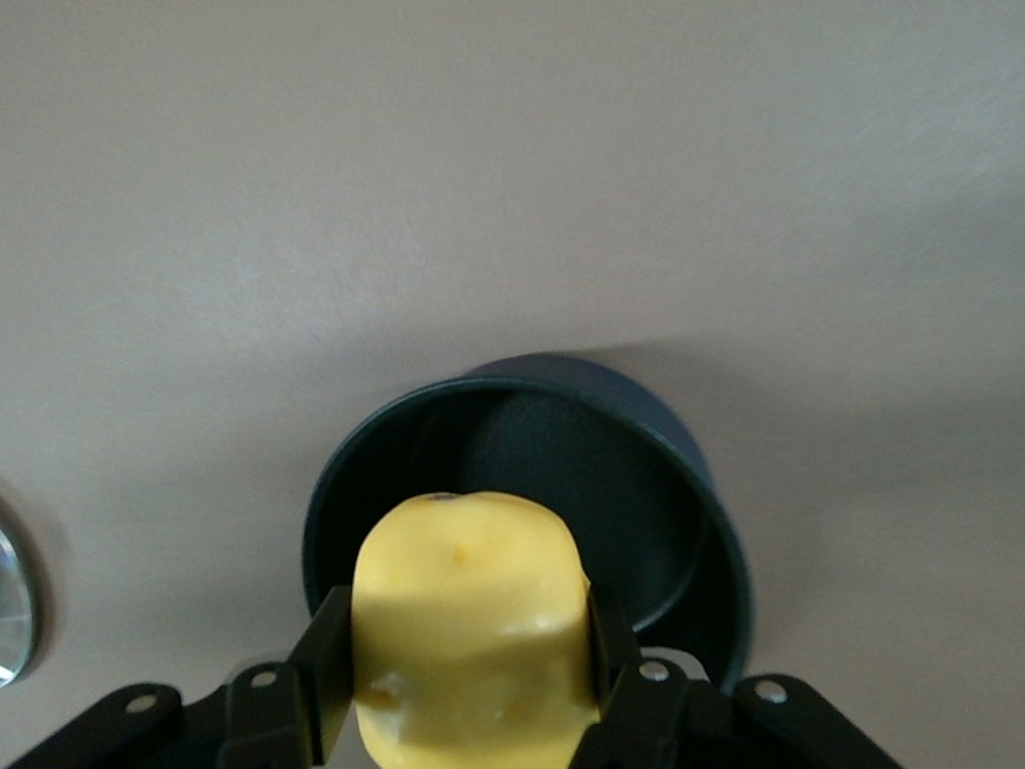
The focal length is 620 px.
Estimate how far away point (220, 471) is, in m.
0.351
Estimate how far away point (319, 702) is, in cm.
12.0
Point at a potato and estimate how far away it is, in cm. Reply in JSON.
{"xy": [470, 617], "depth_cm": 13.4}
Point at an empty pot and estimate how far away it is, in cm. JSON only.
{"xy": [530, 467], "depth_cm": 30.3}
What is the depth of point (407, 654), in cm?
13.4
